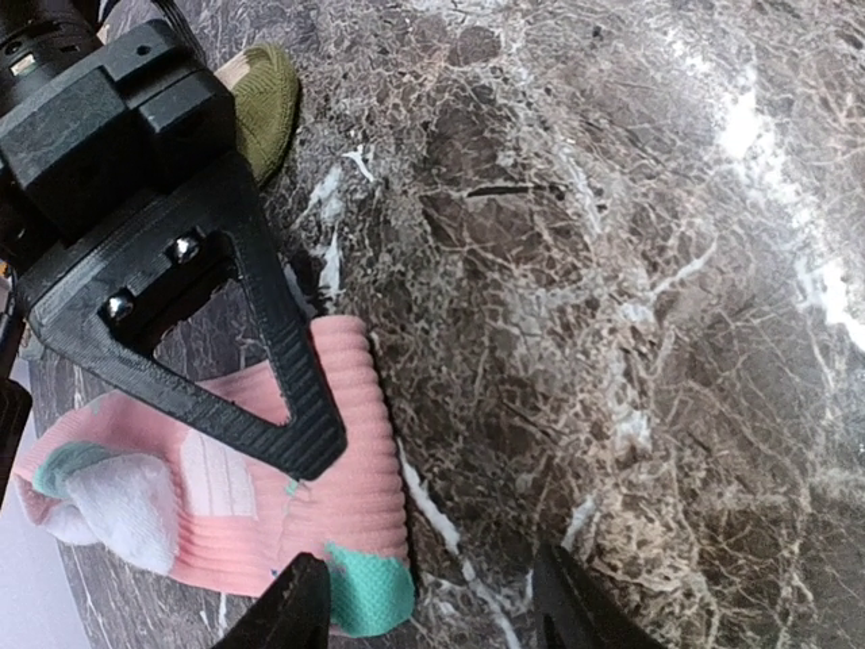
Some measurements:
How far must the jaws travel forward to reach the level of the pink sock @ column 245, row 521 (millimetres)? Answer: For the fingertips to be even with the pink sock @ column 245, row 521, the arm must advance 45 mm.
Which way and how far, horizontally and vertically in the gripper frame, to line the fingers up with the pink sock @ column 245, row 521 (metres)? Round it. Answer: To center the pink sock @ column 245, row 521 on the tool axis, the gripper moves 0.07 m left and 0.04 m down.
